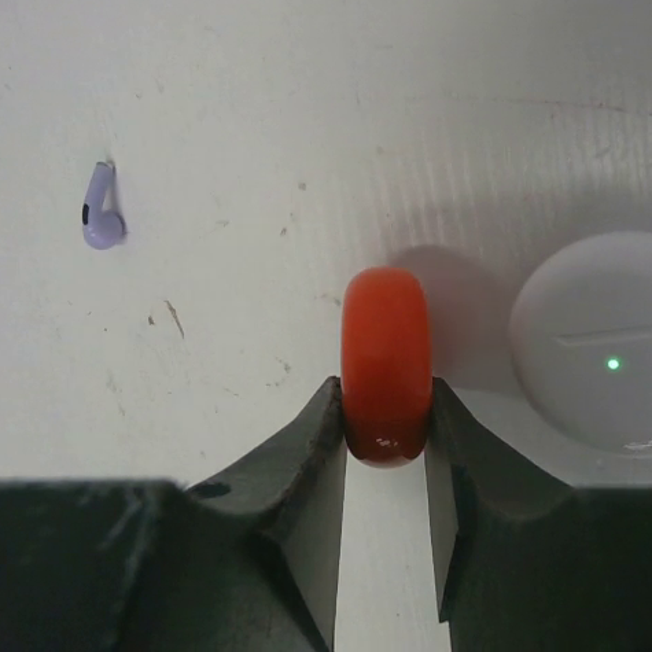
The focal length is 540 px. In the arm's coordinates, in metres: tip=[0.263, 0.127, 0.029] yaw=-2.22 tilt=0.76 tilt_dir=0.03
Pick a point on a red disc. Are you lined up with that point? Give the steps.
Red disc: pixel (386, 332)
Where the gripper would land if lowered vertically: (412, 372)
Offset right in the image ~ 0.012 m (measured in the arm's xy plane; from this camera angle, the point appears left of the landing spot)
Offset up in the image ~ 0.025 m
Image right, in the arm's axes = (cos(yaw), sin(yaw)) = (cos(-2.22), sin(-2.22)) = (-0.605, -0.797)
Image up, in the arm's axes = (-sin(yaw), cos(yaw)) = (0.797, -0.605)
Move = offset right * image right + offset up * image up = 0.012 * (-0.605, -0.797) + 0.025 * (0.797, -0.605) = (0.013, -0.025) m
Target = tip + move = (0.263, 0.127) + (0.013, -0.025) = (0.276, 0.102) m
Length of the move = sqrt(0.013**2 + (-0.025)**2) = 0.028 m
Lined up (within 0.02 m)? 0.028 >= 0.02, so no
